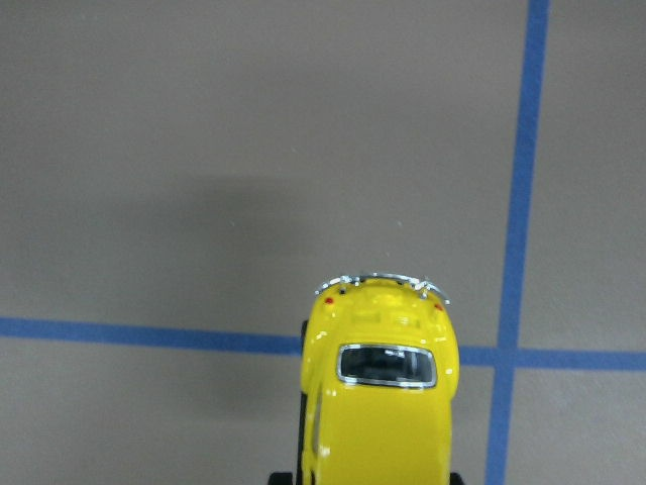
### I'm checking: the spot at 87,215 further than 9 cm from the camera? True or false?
true

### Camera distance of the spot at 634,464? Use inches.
9.2

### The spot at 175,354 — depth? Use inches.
9.1

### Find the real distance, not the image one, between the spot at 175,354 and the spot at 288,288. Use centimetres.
6.5

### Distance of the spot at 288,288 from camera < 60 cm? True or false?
true

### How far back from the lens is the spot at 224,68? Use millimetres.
225

